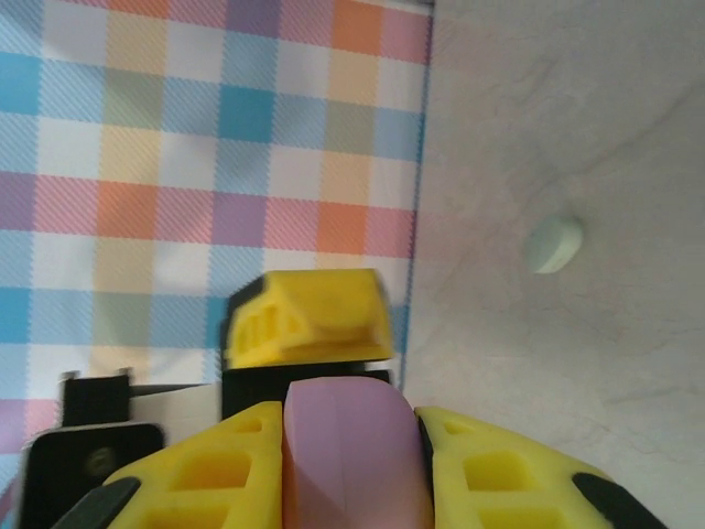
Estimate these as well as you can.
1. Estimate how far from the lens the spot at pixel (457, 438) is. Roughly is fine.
Close to 7 cm.
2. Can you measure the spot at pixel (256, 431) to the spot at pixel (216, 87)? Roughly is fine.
It comes to 73 cm.
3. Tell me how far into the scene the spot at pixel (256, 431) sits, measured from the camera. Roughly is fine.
8 cm from the camera.
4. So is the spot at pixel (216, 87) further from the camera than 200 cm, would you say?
no
